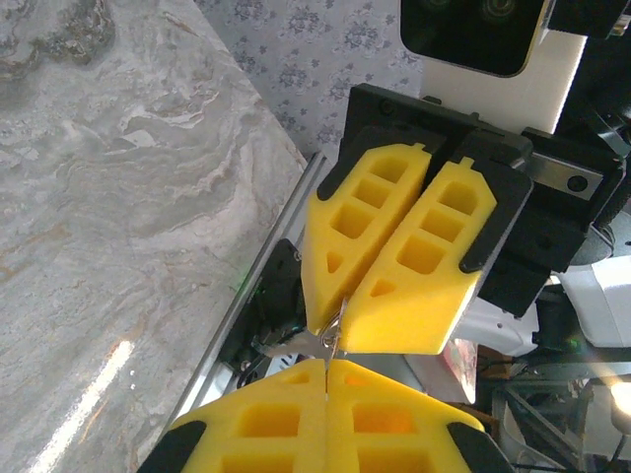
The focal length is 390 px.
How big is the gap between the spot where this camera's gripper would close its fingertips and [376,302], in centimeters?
2.3

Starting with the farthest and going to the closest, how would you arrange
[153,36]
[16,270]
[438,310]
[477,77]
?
[153,36], [16,270], [477,77], [438,310]

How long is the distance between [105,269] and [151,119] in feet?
0.585

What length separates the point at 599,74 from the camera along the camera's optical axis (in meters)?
0.158

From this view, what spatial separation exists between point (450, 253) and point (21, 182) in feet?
1.183

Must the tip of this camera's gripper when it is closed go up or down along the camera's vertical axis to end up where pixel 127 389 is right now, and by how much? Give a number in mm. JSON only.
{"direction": "down", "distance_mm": 105}

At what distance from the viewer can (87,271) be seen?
1.134 ft

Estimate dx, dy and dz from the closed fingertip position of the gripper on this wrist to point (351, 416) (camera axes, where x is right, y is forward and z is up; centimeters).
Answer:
(0.4, -2.7, 0.5)

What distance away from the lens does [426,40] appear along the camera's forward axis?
0.415 feet

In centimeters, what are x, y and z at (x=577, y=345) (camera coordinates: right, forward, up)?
(25.7, 38.3, -10.8)

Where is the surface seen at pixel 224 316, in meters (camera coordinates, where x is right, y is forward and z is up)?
(-0.113, 0.457, -0.094)

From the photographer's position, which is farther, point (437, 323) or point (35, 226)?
point (35, 226)

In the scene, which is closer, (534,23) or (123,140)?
(534,23)

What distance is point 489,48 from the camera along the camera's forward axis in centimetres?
11.7

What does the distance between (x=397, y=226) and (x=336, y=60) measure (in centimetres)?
53.9

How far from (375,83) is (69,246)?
1.531ft

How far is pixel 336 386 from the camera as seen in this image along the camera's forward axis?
0.075 m

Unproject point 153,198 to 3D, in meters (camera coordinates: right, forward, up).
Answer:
(-0.180, 0.415, 0.042)

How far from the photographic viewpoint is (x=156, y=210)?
414mm

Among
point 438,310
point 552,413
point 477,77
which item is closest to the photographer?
point 438,310

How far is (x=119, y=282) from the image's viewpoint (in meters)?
0.367

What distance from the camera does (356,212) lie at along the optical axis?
114mm

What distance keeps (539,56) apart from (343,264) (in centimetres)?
8.8

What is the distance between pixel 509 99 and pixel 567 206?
0.142 feet

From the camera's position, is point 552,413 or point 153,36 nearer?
point 153,36

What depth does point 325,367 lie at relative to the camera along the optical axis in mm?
85

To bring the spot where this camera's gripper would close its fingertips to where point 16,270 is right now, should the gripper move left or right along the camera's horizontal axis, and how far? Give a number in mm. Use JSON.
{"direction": "left", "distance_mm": 243}
